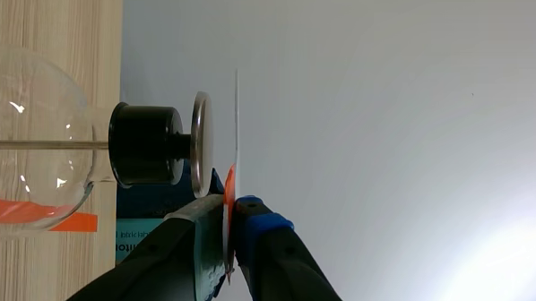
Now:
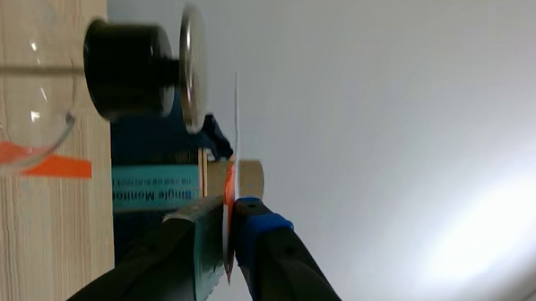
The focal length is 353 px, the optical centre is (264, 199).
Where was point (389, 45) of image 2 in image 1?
[381, 103]
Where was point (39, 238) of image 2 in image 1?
[45, 291]
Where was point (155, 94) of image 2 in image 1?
[167, 165]
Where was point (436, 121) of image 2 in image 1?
[429, 173]
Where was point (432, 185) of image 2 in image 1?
[430, 235]
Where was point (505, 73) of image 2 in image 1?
[492, 129]
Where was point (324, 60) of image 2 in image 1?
[320, 117]
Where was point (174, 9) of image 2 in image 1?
[180, 72]
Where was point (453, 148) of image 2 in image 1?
[448, 198]
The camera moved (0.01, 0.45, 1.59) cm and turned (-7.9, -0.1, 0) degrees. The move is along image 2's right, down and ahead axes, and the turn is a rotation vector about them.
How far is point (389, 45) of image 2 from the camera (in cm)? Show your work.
Match in image 1: (381, 103)
Lens distortion: small
Without the rotation = (381, 103) rotated by (7.9, 0.1, 0) degrees = (387, 48)
Parallax in y = 48 - 45 = 3 px, too small to triangulate
Depth by eye ~ 86.2 cm
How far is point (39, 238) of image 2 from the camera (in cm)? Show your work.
Match in image 1: (45, 291)
Lens distortion: small
Without the rotation = (45, 291) rotated by (7.9, 0.1, 0) degrees = (51, 240)
Parallax in x = 51 - 39 = 12 px
Pixels from centre = 51 - 264 = -213 px
Depth = (focal length * move right - pixels from centre * move ahead) / parallax = (353 * 0.01 - (-213) * 1.59) / 12 = (3.53 - (-338.67)) / 12 = 342.2 / 12 = 28.5 cm
